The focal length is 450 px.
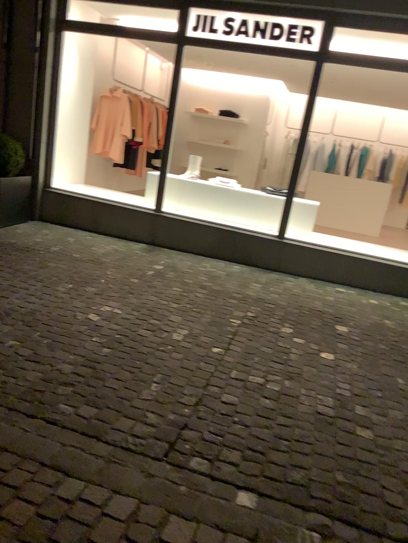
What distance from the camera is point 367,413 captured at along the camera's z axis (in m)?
2.55

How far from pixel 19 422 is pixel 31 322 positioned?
1065 mm

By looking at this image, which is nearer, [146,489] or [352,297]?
[146,489]

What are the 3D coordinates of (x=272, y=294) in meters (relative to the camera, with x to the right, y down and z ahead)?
(0.66, 0.28, 4.34)

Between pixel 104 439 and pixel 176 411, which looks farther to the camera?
pixel 176 411

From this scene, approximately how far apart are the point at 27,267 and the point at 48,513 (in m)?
2.80

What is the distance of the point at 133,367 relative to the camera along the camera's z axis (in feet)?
8.77

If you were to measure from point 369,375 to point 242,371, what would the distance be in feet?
2.91

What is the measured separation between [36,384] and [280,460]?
1.30 meters

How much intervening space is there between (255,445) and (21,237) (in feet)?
12.4

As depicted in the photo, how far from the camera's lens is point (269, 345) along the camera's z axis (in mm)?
3256

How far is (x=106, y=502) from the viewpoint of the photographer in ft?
5.55

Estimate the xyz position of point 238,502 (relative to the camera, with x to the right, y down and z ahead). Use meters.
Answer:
(0.14, 0.95, 1.79)

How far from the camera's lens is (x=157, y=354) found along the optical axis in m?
2.87

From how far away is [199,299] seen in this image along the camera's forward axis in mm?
3926

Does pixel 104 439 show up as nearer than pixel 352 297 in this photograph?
Yes

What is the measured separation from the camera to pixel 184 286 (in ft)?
13.7

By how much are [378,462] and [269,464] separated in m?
0.55

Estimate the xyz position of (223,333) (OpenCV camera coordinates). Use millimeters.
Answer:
(148, 503, 3338)

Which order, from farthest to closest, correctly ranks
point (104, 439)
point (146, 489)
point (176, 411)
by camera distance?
point (176, 411) → point (104, 439) → point (146, 489)

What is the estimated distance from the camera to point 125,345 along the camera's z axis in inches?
115

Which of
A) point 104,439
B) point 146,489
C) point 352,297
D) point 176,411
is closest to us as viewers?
point 146,489

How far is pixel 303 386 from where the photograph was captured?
9.06 ft
